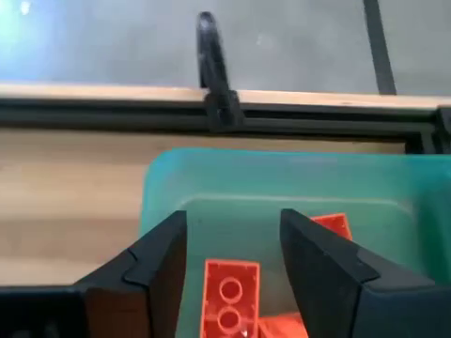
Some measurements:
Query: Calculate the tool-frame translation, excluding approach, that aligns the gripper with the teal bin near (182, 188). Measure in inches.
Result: 1.1 in left / 1.3 in down.
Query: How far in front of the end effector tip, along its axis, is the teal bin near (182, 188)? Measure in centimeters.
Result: 10.3 cm.
